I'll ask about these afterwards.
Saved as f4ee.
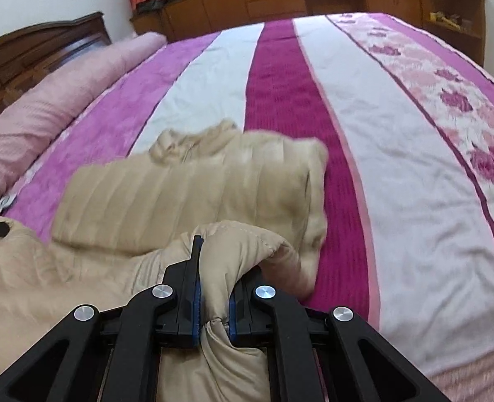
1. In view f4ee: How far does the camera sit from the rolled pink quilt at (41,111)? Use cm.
67.7 centimetres
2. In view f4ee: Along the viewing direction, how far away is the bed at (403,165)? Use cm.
33.5 centimetres
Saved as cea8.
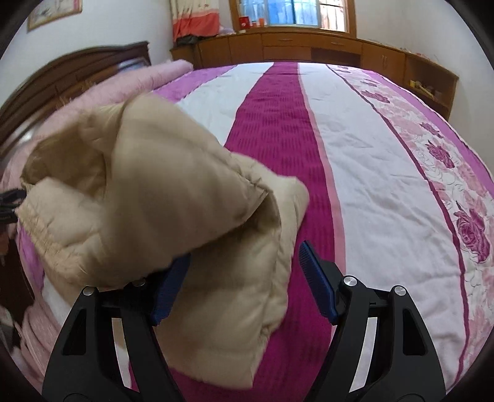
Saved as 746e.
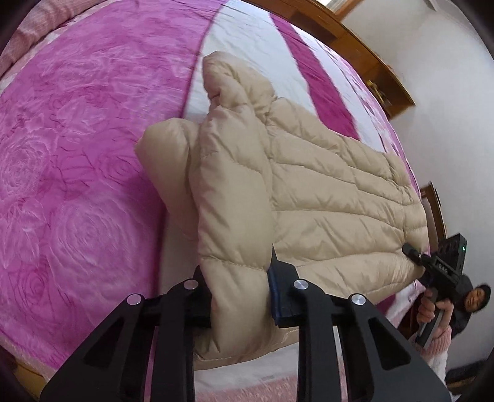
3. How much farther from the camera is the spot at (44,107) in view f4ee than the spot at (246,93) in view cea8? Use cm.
11.2 centimetres
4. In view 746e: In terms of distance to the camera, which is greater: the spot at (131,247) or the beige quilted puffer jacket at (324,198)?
the beige quilted puffer jacket at (324,198)
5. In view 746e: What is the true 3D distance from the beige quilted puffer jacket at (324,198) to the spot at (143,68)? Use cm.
32.3 centimetres
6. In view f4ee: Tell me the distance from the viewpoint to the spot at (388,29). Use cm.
82.9 centimetres
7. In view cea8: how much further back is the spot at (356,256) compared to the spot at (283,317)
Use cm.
3.7 centimetres
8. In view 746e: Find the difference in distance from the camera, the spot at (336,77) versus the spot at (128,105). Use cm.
42.8 centimetres
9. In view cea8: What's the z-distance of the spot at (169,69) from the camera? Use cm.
109.4 centimetres
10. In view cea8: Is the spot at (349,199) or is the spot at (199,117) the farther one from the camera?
the spot at (199,117)
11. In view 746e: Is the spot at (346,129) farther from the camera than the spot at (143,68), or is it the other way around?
the spot at (346,129)
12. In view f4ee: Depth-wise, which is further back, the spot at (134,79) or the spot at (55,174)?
the spot at (134,79)
